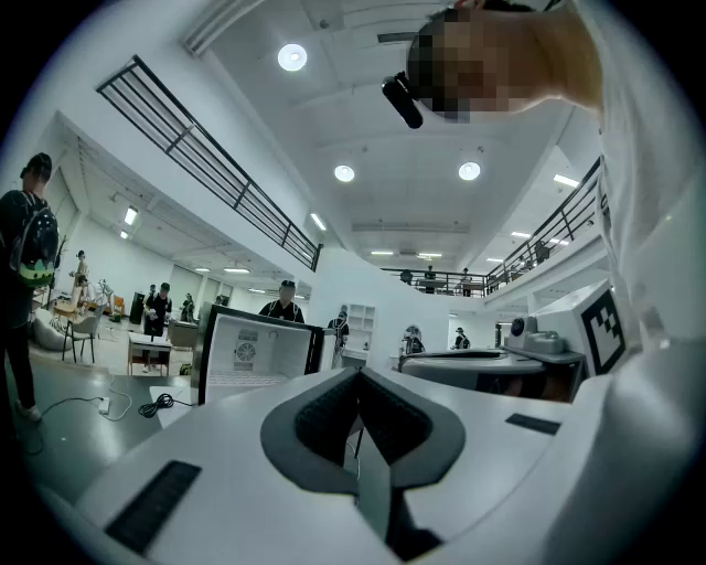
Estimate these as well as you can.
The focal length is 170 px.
Input: depth of the fridge at (256, 352)
A. 2 ft B. 1 ft
Output: A
Input: Tell me which of pixel (333, 163) and pixel (503, 332) is more distant from the lens.
A. pixel (333, 163) B. pixel (503, 332)
Output: B
Input: How far into the scene is pixel (499, 292), counting from the camera?
A. 72 ft B. 12 ft C. 40 ft D. 22 ft
Output: B
Input: Please determine whether pixel (239, 195) is closer to the camera than pixel (350, 268).
A. No B. Yes
Output: B
